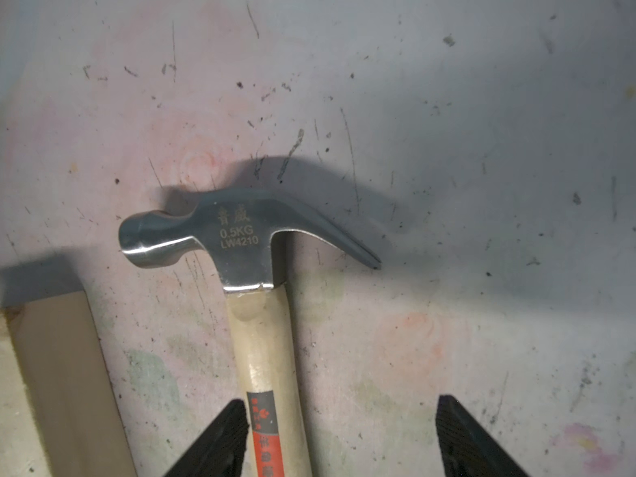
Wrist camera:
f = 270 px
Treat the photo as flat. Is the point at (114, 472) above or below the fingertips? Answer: The point at (114, 472) appears below the fingertips in the photo.
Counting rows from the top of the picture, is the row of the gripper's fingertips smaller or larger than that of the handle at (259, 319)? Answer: The row number is larger for the gripper's fingertips.
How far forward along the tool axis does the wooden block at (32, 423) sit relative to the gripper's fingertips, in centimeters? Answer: Looking down the gripper's axis, the fingertips are behind the wooden block at (32, 423) by 2.9 cm.
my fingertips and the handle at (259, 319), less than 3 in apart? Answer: yes
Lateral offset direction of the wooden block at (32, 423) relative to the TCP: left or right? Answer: Horizontally, the wooden block at (32, 423) is offset from the gripper to the left.
